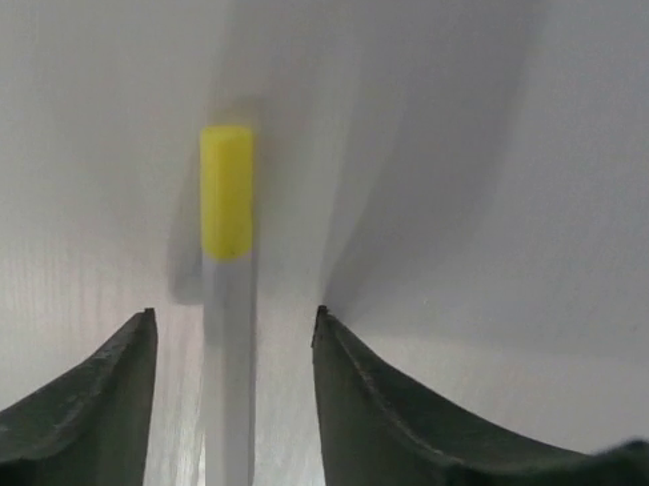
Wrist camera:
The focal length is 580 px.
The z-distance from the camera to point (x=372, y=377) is 10.2 centimetres.
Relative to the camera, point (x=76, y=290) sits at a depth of 15.7 centimetres.
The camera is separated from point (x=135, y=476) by 10.6 centimetres.
